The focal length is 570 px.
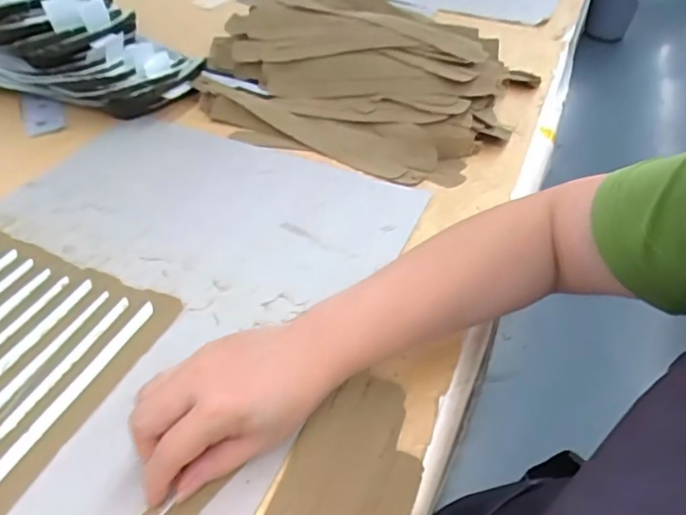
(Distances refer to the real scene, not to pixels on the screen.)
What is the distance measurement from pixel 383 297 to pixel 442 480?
119 millimetres

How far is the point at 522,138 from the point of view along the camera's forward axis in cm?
63.9

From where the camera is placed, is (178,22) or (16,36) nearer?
(16,36)

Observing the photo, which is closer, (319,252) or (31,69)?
(319,252)

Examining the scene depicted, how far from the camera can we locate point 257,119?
0.644 m

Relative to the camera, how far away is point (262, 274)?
1.572 feet

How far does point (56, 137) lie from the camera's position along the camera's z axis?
625 millimetres

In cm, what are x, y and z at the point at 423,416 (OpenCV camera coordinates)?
(5.4, 10.5, 37.9)

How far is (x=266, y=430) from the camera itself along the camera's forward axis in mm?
333

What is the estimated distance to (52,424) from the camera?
0.384m

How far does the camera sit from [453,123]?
59.7cm

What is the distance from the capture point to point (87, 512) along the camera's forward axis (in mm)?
343

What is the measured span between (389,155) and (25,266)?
34.3cm

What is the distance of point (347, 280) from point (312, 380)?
153mm

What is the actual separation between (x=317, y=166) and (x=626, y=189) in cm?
33.5

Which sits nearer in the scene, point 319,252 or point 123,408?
point 123,408

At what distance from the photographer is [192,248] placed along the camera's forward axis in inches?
19.68

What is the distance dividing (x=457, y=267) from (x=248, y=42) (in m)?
0.446

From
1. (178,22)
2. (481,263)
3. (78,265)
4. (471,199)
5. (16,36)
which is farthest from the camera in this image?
(178,22)

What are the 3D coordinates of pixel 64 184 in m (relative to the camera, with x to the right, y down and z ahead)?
(-0.263, -0.070, 0.564)

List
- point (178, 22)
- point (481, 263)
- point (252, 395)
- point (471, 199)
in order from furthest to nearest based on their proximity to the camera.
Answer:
point (178, 22) → point (471, 199) → point (481, 263) → point (252, 395)

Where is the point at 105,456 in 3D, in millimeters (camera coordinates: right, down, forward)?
(-145, 122, 364)

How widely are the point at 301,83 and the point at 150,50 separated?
0.538ft
